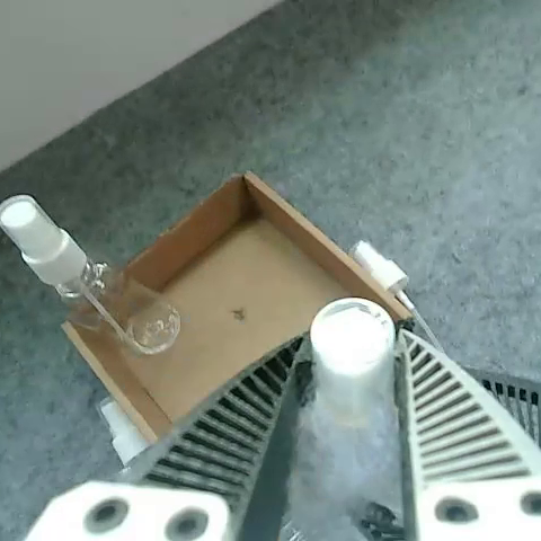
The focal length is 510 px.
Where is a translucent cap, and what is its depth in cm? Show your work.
Location: (47, 248)
Endpoints: (22, 255), (55, 225)
Span in the image = sqrt((55 - 22)^2 + (255 - 225)^2) = 45 px
Real span: about 1.9 cm
Depth = focal length * real span / span in the image = 510 * 1.9 / 45 = 21.5 cm
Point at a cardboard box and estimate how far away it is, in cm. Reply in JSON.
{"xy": [248, 271], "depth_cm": 35.8}
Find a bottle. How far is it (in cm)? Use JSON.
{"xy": [103, 298], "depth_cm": 27.4}
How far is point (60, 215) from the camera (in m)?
0.393
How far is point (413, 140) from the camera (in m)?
0.391
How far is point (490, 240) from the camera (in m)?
0.350
